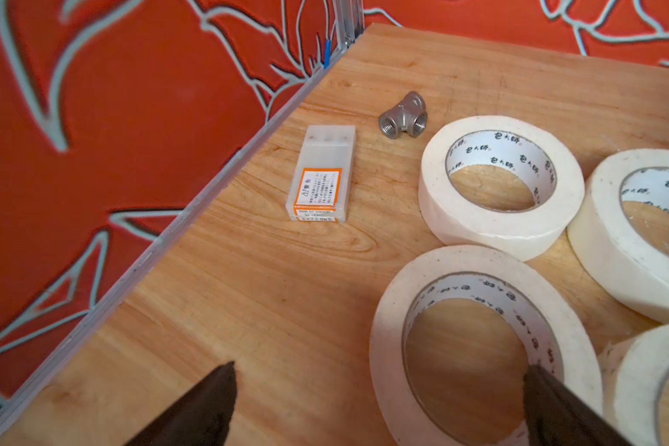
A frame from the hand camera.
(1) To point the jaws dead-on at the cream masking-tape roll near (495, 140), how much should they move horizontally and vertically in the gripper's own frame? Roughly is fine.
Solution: That's 104 millimetres right and 29 millimetres up.
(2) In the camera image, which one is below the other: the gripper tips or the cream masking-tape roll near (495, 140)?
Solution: The gripper tips appear below the cream masking-tape roll near (495, 140) in the camera image.
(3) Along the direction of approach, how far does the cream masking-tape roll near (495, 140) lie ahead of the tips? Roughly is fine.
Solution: About 185 millimetres.
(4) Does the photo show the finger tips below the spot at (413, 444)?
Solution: No.
